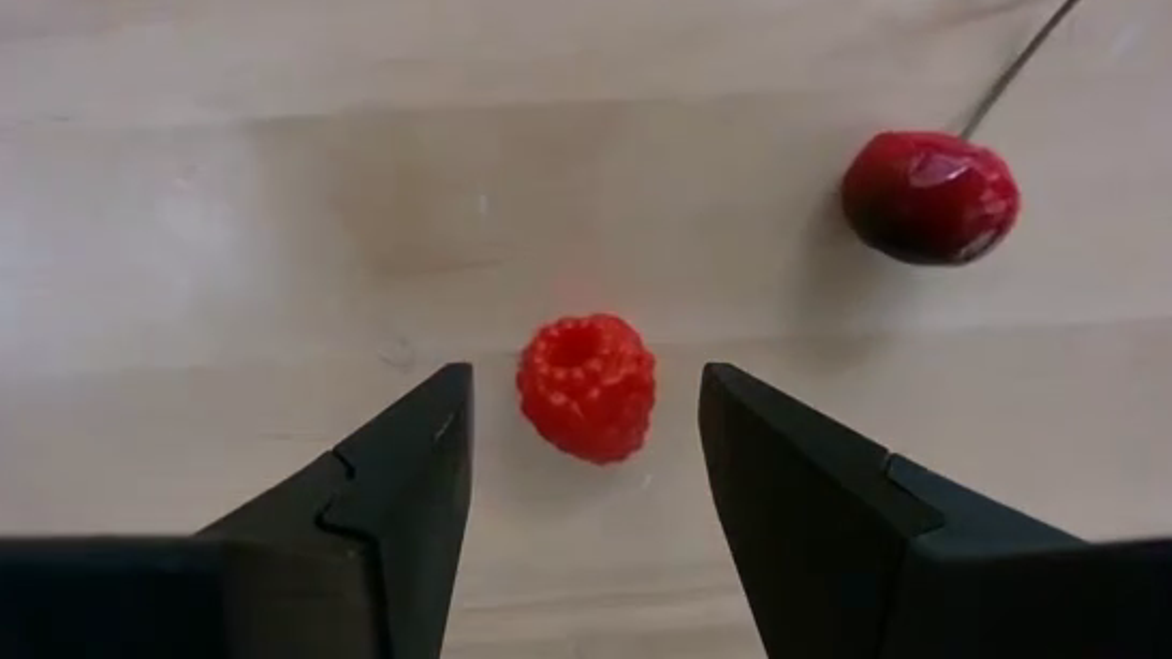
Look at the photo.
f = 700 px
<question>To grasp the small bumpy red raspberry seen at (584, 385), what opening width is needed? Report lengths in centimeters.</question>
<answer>2.2 cm</answer>
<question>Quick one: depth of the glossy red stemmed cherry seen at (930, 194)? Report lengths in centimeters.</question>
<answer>10.4 cm</answer>
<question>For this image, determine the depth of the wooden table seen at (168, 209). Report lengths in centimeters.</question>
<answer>11.6 cm</answer>
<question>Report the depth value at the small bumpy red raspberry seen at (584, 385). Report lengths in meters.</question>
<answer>0.108 m</answer>
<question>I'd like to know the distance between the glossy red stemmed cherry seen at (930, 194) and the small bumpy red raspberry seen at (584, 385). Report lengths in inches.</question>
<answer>2.3 in</answer>
